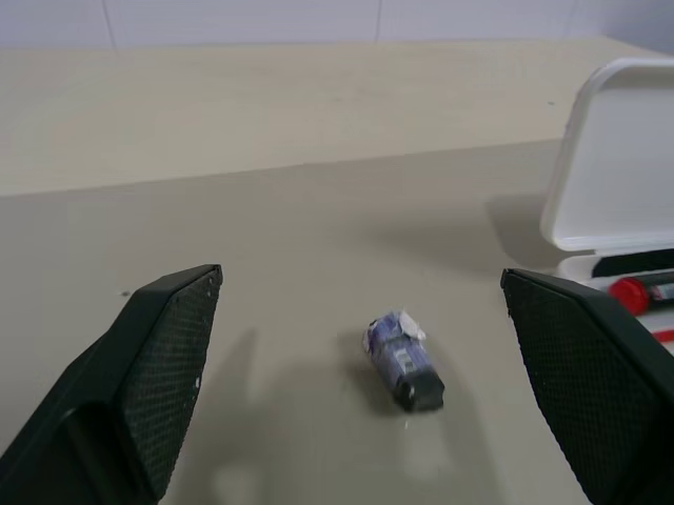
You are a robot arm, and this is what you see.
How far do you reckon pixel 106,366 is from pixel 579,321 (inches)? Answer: Roughly 3 inches.
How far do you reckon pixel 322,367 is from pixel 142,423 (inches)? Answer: Roughly 4 inches.
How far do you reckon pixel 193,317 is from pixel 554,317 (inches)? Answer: Roughly 3 inches.
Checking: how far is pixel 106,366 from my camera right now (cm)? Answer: About 6 centimeters.
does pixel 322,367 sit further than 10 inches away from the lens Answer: nope
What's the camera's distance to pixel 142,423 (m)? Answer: About 0.06 meters.
